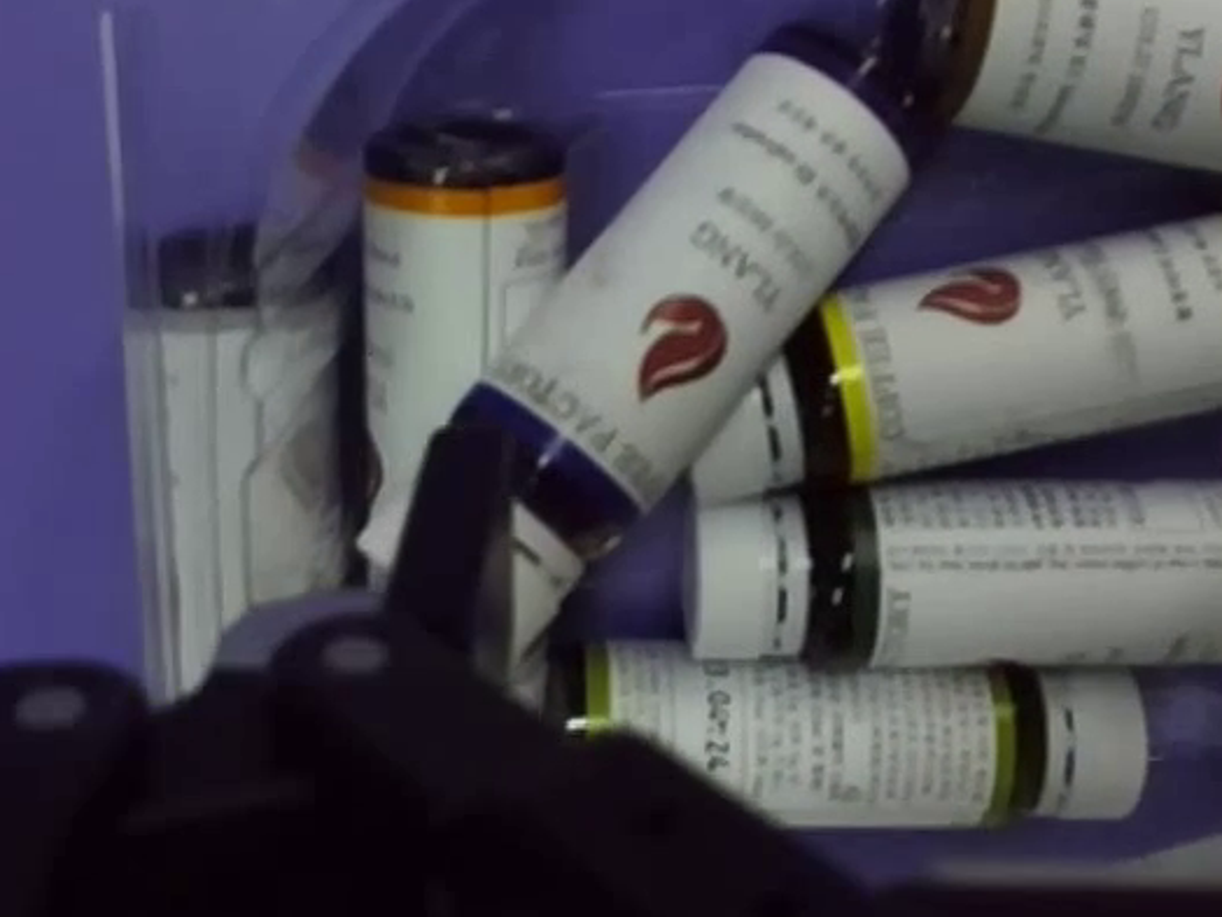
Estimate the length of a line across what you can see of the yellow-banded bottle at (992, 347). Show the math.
Actual span ≈ 2.3 cm
Edges: (975, 261), (1014, 451)
Apparent span = √((1014 - 975)² + (451 - 261)²) = 194 px
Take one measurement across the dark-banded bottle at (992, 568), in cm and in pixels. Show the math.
Actual span ≈ 2.3 cm
Edges: (992, 481), (992, 663)
Apparent span = 663 - 481 = 182 px
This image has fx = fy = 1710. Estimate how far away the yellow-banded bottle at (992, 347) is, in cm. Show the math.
Distance from the camera = focal length · actual span / apparent span = 1710 · 2.3 / 194 = 20.3 cm
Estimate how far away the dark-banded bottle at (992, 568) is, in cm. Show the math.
Distance from the camera = focal length · actual span / apparent span = 1710 · 2.3 / 182 = 21.6 cm
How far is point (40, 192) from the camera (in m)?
0.208
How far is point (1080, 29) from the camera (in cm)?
19.1
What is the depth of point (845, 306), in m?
0.205
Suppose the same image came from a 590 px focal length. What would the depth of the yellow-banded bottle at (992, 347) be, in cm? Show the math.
Distance from the camera = focal length · actual span / apparent span = 590 · 2.3 / 194 = 7.0 cm
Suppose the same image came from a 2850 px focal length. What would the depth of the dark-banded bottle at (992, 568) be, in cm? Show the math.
Distance from the camera = focal length · actual span / apparent span = 2850 · 2.3 / 182 = 36.0 cm
